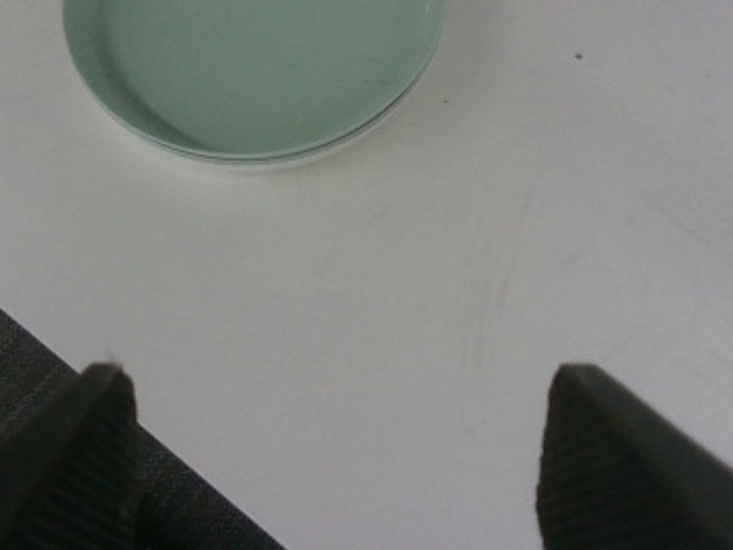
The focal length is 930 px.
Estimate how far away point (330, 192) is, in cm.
42.2
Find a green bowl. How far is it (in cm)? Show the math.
Position in the image: (256, 5)
Edges: (64, 3), (443, 3)
Size in pixels = 443 - 64 = 379 px
Real size ~ 18.4 cm
Distance from the camera = focal length * real size / size in pixels = 930 * 18.4 / 379 = 45.2 cm
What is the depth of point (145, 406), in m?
0.386
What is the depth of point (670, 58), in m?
0.436
